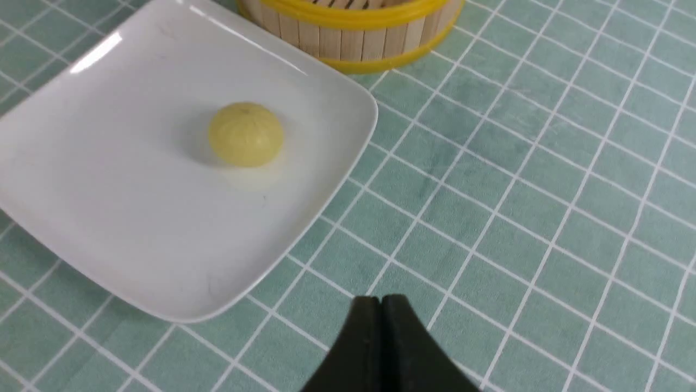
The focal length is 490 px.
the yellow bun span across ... 0.055 meters
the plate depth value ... 0.368 meters
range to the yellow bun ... 0.361 meters
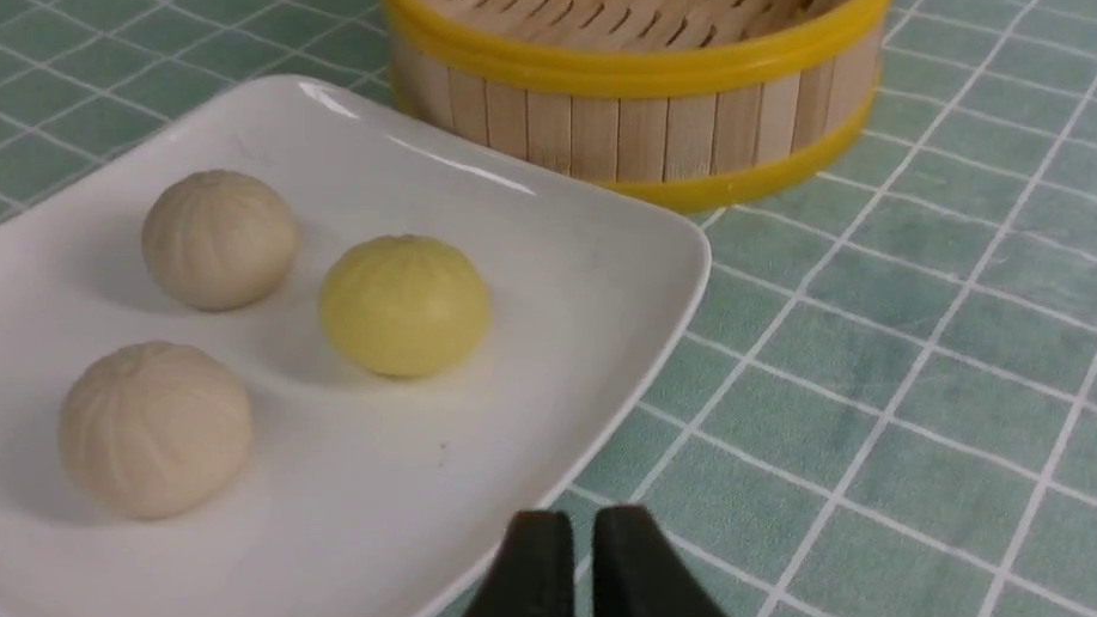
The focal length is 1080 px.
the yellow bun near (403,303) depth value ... 0.336 meters
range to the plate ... 0.295 meters
